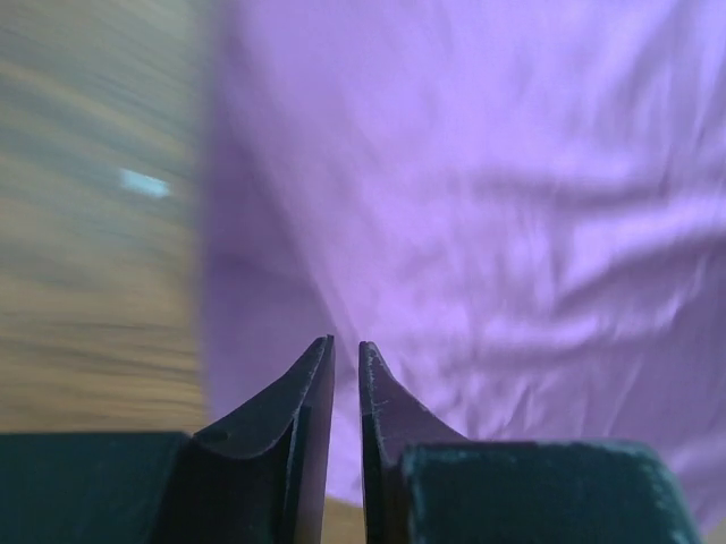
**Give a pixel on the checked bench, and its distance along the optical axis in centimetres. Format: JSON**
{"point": null, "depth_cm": null}

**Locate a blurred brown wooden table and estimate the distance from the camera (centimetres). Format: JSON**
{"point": [91, 283], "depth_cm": 17}

